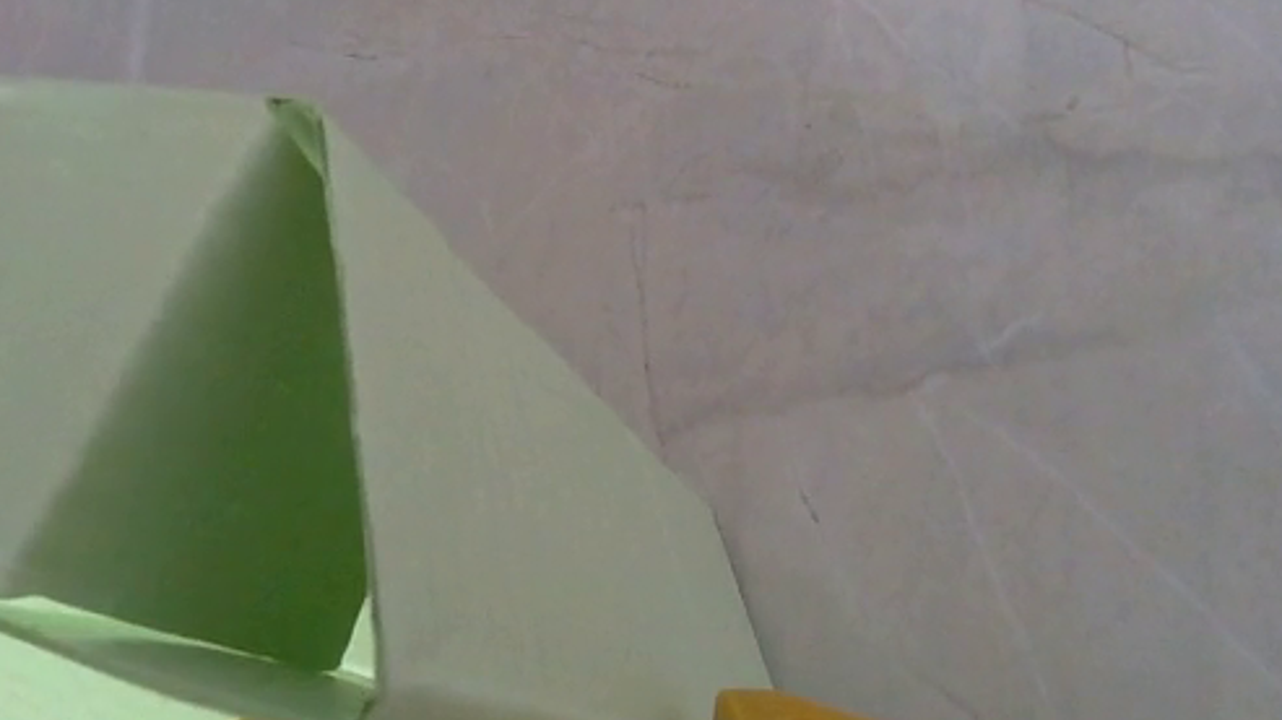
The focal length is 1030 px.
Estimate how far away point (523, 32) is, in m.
0.202
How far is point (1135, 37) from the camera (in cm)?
14.8
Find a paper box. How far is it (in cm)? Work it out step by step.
Location: (128, 349)
Edges: (167, 691), (284, 103)
Size in the image = sqrt((284 - 167)^2 + (691 - 103)^2) = 600 px
Physical size: about 4.1 cm
Depth = focal length * physical size / size in the image = 1030 * 4.1 / 600 = 7.0 cm
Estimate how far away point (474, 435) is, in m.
0.081
